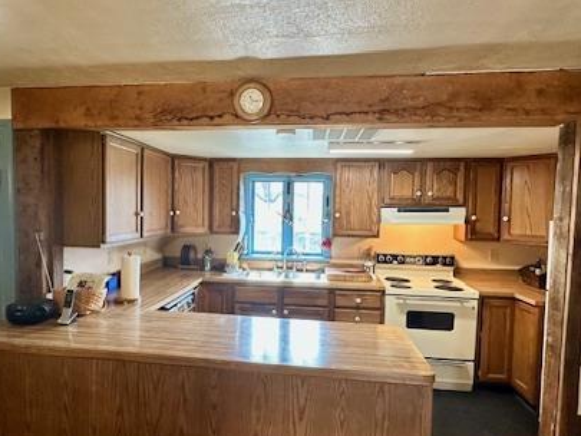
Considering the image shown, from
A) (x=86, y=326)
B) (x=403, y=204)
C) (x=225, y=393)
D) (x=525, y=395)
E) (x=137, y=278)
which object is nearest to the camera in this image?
(x=225, y=393)

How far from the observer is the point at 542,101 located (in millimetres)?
1896

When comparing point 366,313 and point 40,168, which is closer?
point 40,168

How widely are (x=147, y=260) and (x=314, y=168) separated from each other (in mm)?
2017

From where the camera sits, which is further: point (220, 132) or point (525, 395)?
point (525, 395)

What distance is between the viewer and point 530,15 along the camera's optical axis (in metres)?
1.36

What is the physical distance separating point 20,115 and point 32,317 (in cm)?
113

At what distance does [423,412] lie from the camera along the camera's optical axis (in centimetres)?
157

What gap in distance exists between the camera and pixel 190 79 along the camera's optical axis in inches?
77.2

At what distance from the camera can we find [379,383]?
1.59 metres

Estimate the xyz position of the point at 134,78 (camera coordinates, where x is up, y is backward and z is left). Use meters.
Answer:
(0.71, -1.93, 0.81)

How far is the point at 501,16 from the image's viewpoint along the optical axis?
1.36 metres

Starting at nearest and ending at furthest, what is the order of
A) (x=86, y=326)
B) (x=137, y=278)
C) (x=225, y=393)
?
(x=225, y=393)
(x=86, y=326)
(x=137, y=278)

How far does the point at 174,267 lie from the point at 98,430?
2638mm

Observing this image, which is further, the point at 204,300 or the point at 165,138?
the point at 204,300

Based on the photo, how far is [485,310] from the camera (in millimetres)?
3537

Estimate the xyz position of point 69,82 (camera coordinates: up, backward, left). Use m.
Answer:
(0.73, -2.01, 1.20)

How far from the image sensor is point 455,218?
12.6 feet

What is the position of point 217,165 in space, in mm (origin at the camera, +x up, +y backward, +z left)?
(555, -4098, 808)

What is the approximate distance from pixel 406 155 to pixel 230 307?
7.41ft

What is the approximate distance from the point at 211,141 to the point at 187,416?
6.79 feet

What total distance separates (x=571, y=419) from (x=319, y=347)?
1305mm

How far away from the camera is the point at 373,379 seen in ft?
5.20
